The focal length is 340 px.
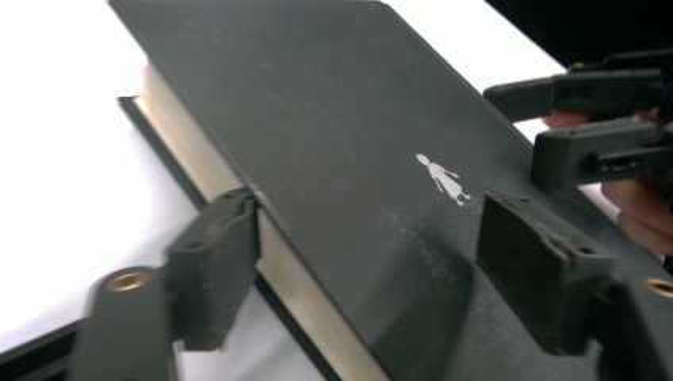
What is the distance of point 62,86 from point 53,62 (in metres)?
0.013

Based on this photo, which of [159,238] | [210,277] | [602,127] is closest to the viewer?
[210,277]

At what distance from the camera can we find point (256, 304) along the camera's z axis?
11.0 cm

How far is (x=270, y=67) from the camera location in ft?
0.325

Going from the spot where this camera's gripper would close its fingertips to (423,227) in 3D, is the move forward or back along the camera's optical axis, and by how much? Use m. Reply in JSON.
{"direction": "back", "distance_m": 0.021}

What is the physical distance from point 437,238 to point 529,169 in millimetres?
85

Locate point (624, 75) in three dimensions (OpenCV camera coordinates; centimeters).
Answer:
(14.7, -5.9, 17.4)

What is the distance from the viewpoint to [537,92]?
191 mm

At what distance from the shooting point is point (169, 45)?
0.089 meters

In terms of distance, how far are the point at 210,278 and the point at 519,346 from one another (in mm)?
75

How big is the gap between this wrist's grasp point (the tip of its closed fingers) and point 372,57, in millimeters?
59

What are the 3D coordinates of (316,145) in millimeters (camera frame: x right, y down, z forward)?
(-5, -12, 91)

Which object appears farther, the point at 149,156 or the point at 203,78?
the point at 149,156

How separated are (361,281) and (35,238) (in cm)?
9.1

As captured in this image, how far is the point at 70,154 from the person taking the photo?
0.111 metres

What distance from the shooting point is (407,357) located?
2.93 inches

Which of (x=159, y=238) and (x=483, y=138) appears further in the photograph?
(x=483, y=138)

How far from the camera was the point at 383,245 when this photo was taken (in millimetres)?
83

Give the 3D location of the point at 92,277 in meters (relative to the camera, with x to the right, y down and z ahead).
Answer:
(-0.068, 0.024, 0.095)

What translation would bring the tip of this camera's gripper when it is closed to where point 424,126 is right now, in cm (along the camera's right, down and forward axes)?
(1.9, -2.9, 0.5)

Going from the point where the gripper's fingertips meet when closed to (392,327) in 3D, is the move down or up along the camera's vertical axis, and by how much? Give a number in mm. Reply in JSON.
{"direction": "down", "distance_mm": 25}

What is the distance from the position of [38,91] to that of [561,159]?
195 millimetres

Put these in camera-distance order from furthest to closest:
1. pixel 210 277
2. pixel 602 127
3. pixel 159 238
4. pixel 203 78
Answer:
pixel 602 127
pixel 159 238
pixel 203 78
pixel 210 277

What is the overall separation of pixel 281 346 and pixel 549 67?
1.388 feet

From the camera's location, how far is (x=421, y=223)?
0.092 meters

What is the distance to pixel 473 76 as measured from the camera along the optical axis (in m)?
0.281
